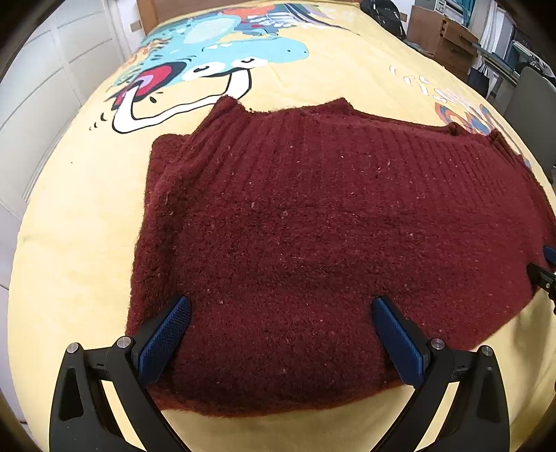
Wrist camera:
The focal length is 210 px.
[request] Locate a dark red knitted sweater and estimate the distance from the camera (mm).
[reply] 312,236, 111 millimeters
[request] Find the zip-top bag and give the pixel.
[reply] No zip-top bag in view, so I can't say.
